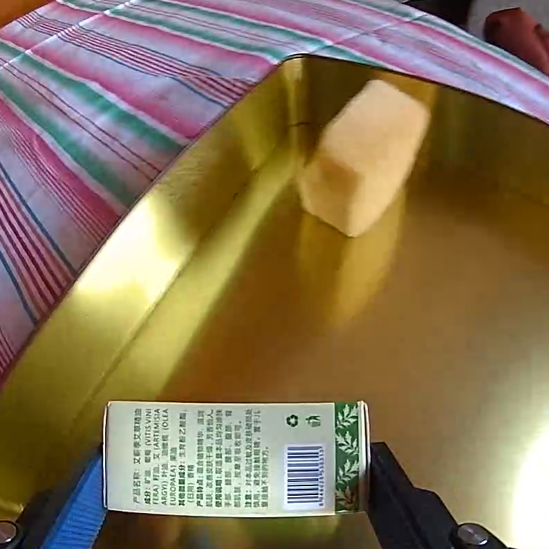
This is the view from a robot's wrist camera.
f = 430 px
The small printed carton @ [234, 459] has a width of 1.2 in.
